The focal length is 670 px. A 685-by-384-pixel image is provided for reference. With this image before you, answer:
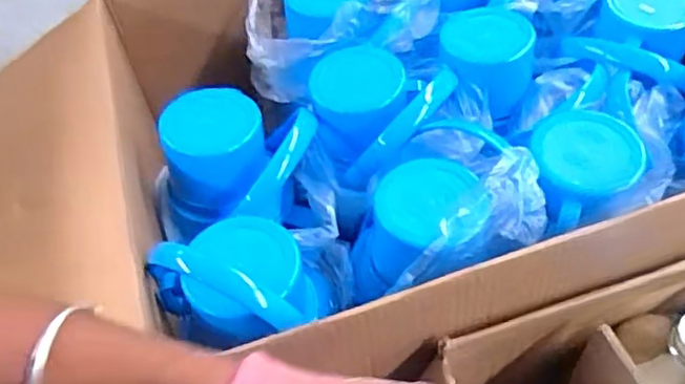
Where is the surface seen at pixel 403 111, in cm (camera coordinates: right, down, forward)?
(6.1, -7.9, 66.5)

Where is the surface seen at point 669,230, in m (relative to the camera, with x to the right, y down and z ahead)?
(0.283, 0.033, 0.582)

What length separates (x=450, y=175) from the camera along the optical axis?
0.600 meters

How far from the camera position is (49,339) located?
1.015 ft

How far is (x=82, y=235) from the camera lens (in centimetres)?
66.5

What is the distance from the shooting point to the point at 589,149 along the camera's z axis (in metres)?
0.618

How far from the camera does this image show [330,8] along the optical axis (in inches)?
30.93

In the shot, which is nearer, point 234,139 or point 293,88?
point 234,139

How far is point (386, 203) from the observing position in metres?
0.603

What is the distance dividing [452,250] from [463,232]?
0.018m

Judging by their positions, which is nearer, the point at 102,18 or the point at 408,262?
the point at 408,262

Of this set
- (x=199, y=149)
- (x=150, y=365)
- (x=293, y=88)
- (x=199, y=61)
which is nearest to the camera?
(x=150, y=365)

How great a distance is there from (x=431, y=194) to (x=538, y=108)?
0.660 ft

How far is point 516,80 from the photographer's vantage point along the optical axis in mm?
729

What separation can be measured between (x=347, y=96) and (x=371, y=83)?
2.9 cm

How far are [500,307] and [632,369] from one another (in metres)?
0.120

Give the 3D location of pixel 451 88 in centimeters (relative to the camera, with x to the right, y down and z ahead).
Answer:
(11.2, -10.7, 69.6)

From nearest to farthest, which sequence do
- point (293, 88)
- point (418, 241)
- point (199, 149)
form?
point (418, 241)
point (199, 149)
point (293, 88)

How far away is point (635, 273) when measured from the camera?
609 mm

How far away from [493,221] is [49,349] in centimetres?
36.6

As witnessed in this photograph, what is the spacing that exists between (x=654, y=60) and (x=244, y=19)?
47.9 cm

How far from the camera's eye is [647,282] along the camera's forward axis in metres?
0.595

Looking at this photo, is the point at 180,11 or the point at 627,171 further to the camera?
the point at 180,11
